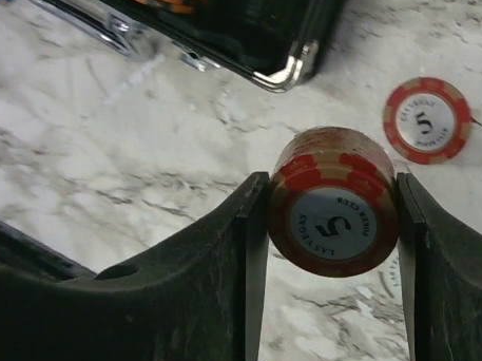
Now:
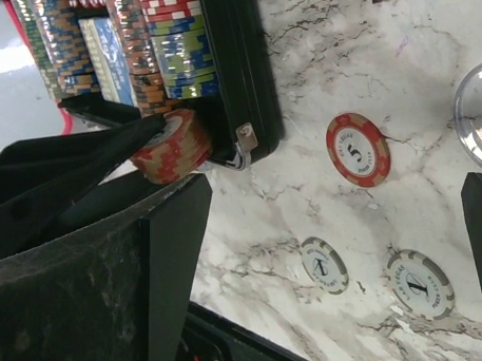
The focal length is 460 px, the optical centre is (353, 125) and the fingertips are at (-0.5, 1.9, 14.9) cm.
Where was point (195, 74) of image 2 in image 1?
out of view
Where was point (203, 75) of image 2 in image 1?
out of view
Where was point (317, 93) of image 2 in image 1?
[406, 42]
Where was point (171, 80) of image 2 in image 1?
out of view
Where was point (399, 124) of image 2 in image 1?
out of view
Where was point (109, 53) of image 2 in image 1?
out of view
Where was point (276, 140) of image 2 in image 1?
[317, 71]
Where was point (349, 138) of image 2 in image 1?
[426, 106]
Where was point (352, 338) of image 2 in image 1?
[273, 307]
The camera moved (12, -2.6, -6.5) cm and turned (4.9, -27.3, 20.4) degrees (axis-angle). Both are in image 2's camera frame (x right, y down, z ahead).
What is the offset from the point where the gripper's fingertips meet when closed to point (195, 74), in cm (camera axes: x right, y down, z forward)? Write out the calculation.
Match in image 1: out of view, so can't triangulate
Depth by eye ≈ 23.5 cm
Right of the camera = (x - centre x) · depth / focal length = (195 - 353) · 23.5 / 460 = -8.1 cm
Down from the camera = (y - centre y) · depth / focal length = (74 - 125) · 23.5 / 460 = -2.6 cm
From the fingertips = (right, down, depth) - fingertips = (-8.1, -2.6, 23.5) - (-0.5, 1.9, 14.9) = (-7.6, -4.5, 8.6) cm
Between the fingers? no
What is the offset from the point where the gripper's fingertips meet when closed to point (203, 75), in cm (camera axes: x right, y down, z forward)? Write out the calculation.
Match in image 1: out of view, so can't triangulate
Depth by eye ≈ 23.7 cm
Right of the camera = (x - centre x) · depth / focal length = (203 - 353) · 23.7 / 460 = -7.7 cm
Down from the camera = (y - centre y) · depth / focal length = (75 - 125) · 23.7 / 460 = -2.6 cm
From the fingertips = (right, down, depth) - fingertips = (-7.7, -2.6, 23.7) - (-0.5, 1.9, 14.9) = (-7.2, -4.5, 8.8) cm
Between the fingers? no
